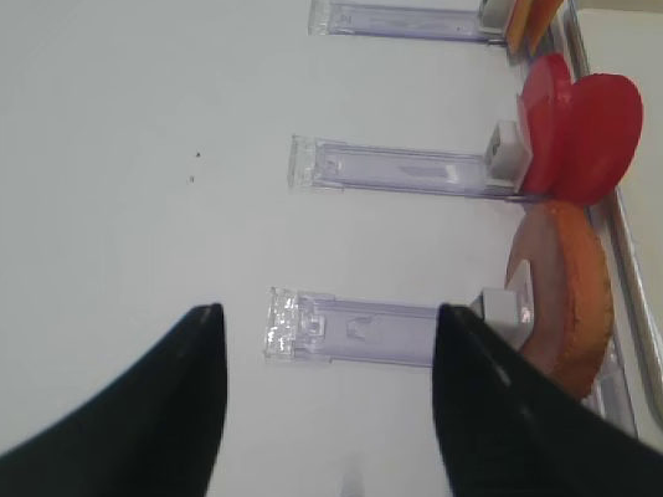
distance from fingertips to the tray located at column 652, row 31? Give it in centimetres. Just the number.
=> 38
